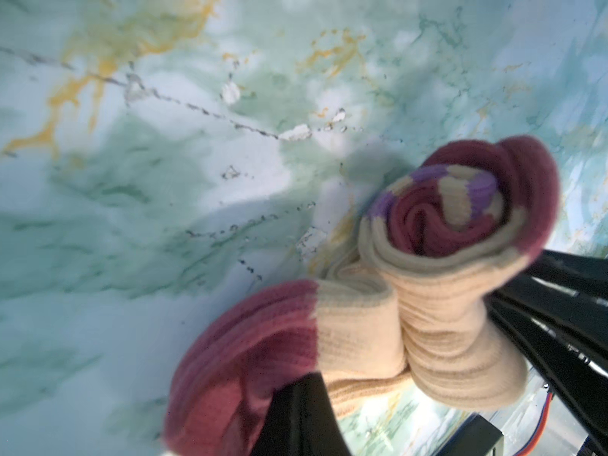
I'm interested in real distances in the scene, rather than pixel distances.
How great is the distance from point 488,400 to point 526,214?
68mm

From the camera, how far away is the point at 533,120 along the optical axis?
0.152m

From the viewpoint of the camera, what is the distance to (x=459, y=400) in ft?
0.337

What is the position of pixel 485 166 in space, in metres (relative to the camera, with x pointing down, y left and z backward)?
(-0.019, -0.058, -0.083)

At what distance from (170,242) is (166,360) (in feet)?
0.114

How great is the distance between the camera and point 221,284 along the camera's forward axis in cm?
8.0

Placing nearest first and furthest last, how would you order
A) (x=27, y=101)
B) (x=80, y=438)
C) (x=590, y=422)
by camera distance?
(x=27, y=101), (x=80, y=438), (x=590, y=422)

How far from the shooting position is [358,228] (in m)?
0.103

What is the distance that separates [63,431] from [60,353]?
2.2 centimetres

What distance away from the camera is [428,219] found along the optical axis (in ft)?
0.283

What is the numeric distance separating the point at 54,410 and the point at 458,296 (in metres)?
0.112

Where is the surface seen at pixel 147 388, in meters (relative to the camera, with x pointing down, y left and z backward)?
(0.044, 0.046, -0.077)

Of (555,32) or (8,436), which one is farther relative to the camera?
(555,32)

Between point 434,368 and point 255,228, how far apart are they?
0.271 ft

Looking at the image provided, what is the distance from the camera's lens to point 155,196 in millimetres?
64

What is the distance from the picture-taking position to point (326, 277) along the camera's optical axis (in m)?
0.100

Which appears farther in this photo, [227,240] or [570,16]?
[570,16]

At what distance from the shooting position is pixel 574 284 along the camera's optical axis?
8.5 cm

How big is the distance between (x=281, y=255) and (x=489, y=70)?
0.127 meters

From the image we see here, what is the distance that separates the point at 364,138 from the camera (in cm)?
9.3

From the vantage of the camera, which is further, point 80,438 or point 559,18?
point 559,18

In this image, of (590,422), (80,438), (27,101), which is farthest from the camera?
(590,422)

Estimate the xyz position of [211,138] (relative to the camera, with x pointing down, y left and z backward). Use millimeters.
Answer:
(-23, 25, -67)
